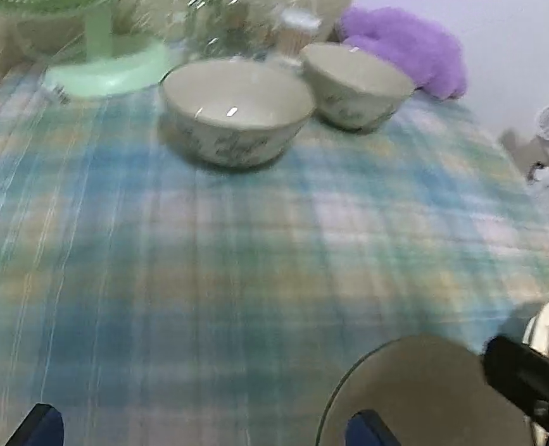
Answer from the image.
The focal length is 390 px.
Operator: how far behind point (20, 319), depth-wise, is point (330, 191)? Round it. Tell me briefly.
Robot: by 6 in
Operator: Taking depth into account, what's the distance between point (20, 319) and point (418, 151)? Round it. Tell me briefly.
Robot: Straight line: 17 in.
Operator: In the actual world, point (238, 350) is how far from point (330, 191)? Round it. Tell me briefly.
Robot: They're about 7 in apart.
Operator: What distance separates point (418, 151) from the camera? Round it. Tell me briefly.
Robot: Somewhere near 17 in.
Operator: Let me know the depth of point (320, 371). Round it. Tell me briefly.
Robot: Approximately 9 in.
